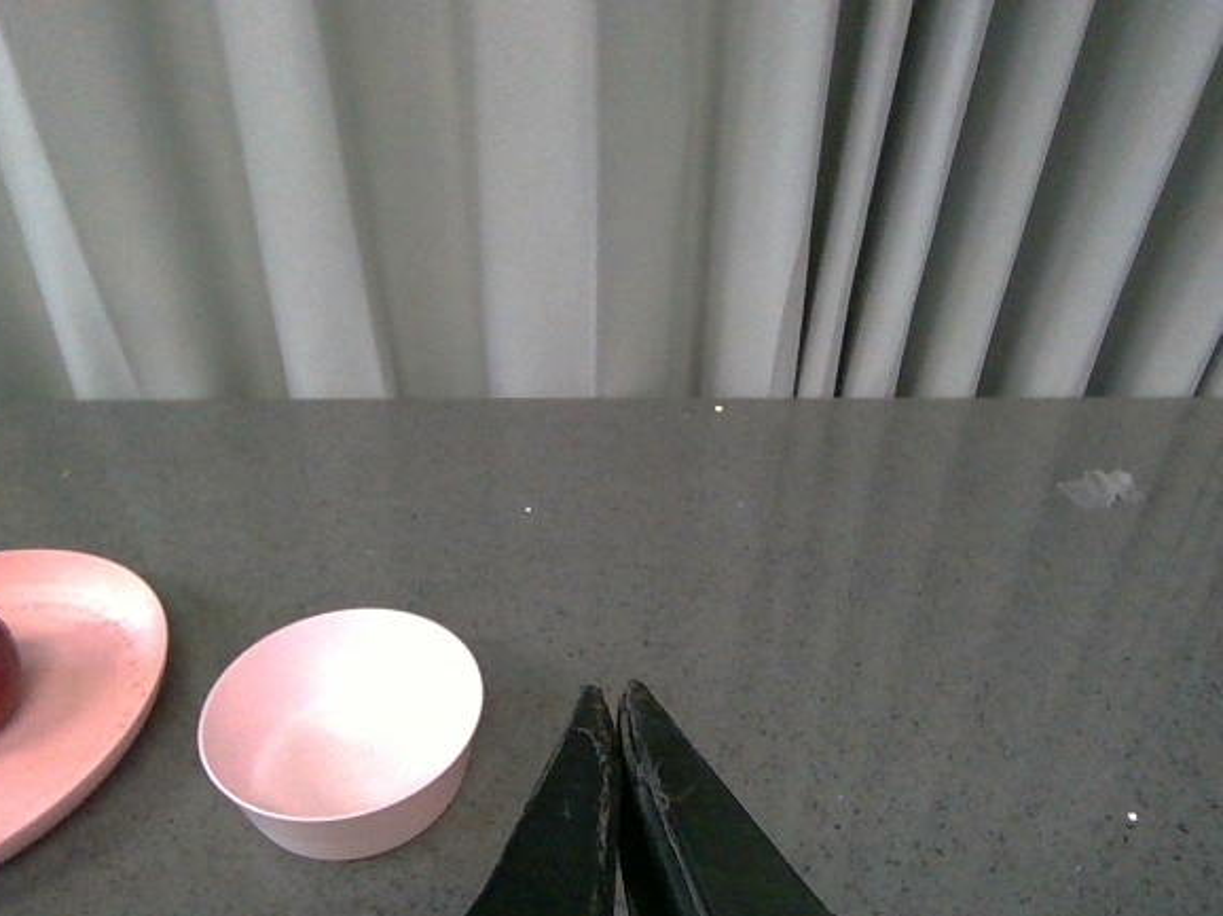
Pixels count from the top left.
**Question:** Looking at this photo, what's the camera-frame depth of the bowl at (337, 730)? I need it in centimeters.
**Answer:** 40.3

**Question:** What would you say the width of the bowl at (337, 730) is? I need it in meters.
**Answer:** 0.122

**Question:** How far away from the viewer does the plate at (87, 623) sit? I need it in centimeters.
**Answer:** 47.0

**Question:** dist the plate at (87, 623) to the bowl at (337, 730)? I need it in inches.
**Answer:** 7.0

